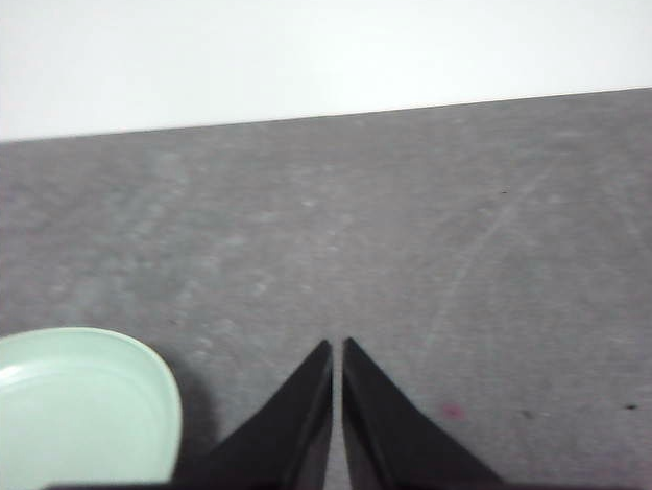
### Ranking the spot at (587, 114) and the spot at (192, 240) by distance from the camera, which comes out farther?
The spot at (587, 114).

### Of the spot at (215, 225) and the spot at (363, 27), which sits deeper in the scene?
The spot at (363, 27).

### Who's farther from the camera here, the spot at (487, 55) or the spot at (216, 329)?
The spot at (487, 55).

### What's the depth to the spot at (76, 47), in cm?
65.8 centimetres.

